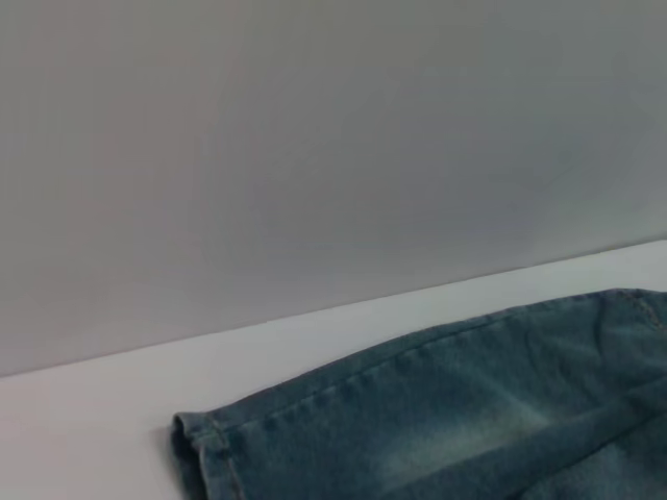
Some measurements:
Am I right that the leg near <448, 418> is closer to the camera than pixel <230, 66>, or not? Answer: Nope
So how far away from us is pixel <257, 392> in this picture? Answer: 33.7 centimetres or so.
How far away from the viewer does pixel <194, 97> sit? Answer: It's 27.2 centimetres away.
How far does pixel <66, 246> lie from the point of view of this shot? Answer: Approximately 29.0 centimetres.
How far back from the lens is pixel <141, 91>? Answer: Pixel <141, 91> sits about 25.9 centimetres away.
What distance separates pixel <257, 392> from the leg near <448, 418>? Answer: Somewhere around 10.8 centimetres.
